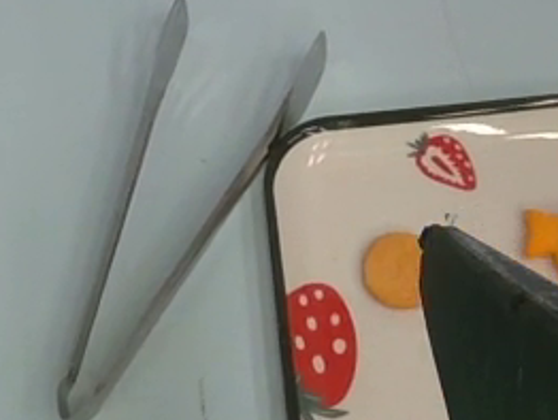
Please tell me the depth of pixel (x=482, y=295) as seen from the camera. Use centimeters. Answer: ~12.3 cm
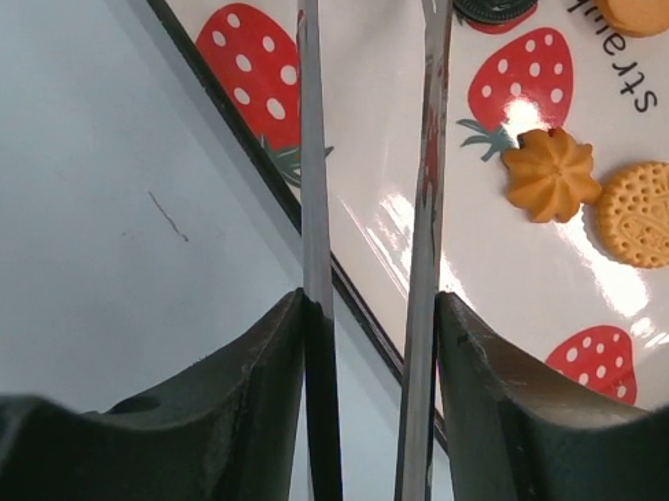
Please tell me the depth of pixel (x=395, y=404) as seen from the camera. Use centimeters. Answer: ~24.2 cm
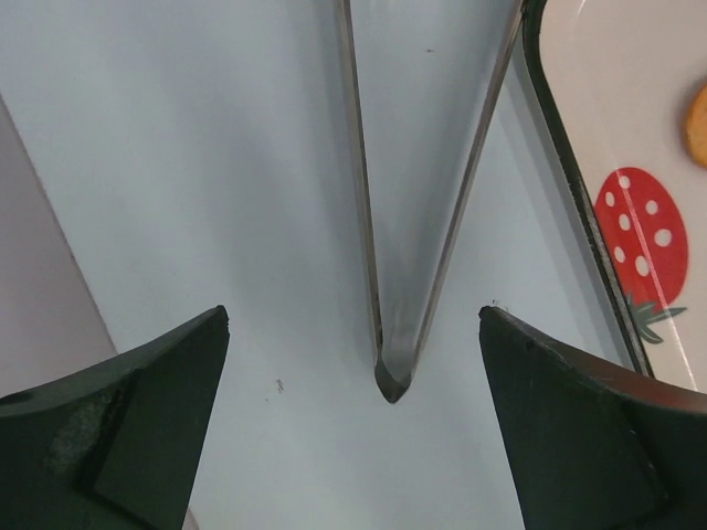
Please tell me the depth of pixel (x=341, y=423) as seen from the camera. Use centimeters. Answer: ~25.4 cm
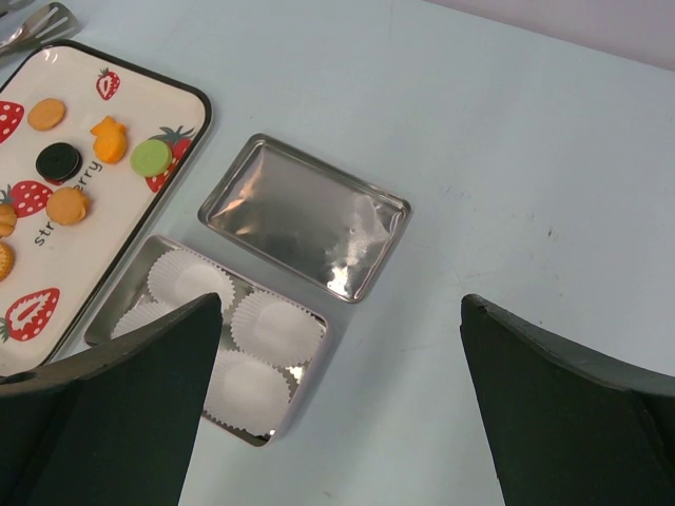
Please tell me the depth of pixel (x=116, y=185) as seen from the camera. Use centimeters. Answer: ~44.8 cm
